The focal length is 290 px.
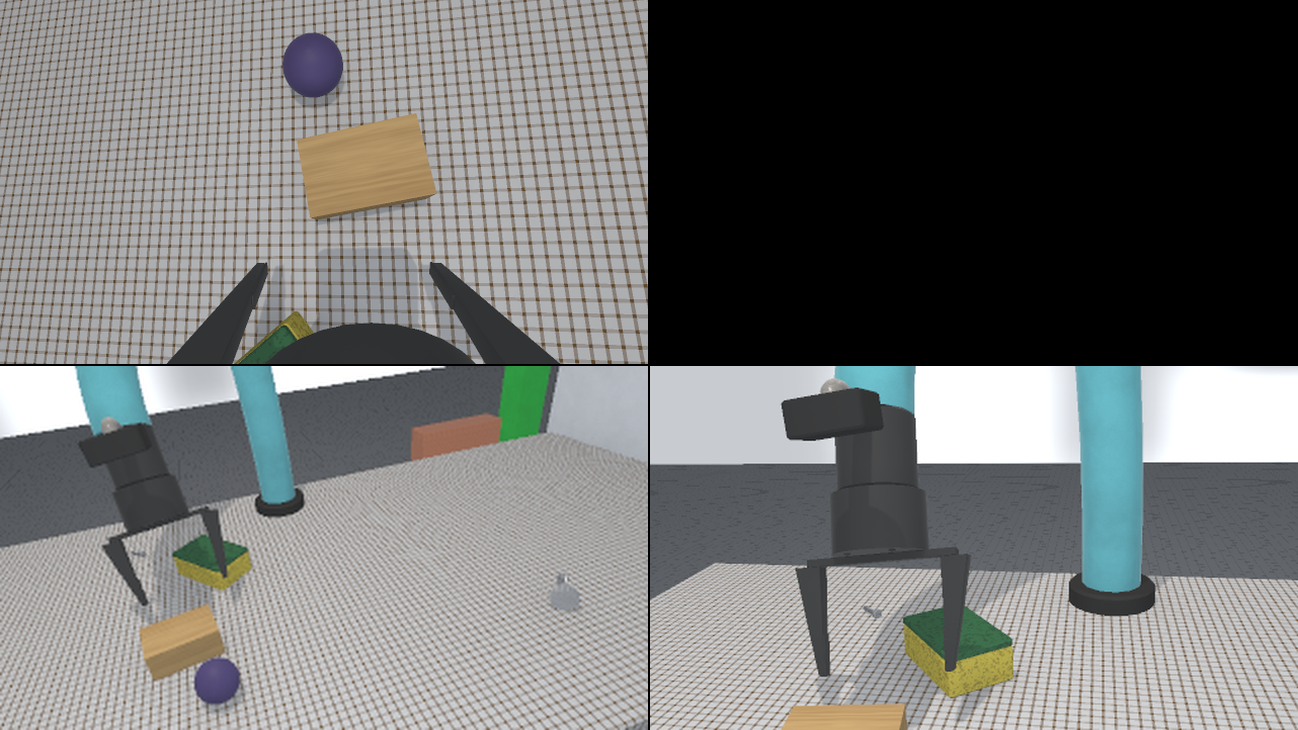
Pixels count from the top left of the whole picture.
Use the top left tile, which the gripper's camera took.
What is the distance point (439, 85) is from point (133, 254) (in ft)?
0.872

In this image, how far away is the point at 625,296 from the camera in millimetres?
178

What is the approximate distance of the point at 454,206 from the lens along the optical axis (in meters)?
0.200

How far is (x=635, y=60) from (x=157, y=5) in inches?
14.75

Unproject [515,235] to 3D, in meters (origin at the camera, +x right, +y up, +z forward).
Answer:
(0.126, -0.035, 0.192)

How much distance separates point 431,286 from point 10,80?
405 millimetres

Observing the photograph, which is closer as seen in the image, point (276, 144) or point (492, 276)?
point (492, 276)

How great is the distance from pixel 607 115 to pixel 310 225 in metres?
0.214

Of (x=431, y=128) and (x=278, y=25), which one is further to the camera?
(x=278, y=25)

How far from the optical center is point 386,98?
219 millimetres

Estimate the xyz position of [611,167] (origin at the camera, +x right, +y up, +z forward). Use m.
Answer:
(0.188, 0.010, 0.190)

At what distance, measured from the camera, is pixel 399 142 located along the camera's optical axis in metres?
0.179

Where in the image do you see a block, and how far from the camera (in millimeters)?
(366, 168), 179 millimeters

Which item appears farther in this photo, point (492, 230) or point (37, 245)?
point (37, 245)

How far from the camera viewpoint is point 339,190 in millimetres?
179

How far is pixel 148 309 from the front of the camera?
0.715 feet

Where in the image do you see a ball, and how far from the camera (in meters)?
(313, 65), 0.187 meters

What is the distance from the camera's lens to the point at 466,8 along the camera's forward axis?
8.71 inches

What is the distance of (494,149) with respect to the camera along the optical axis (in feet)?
0.663
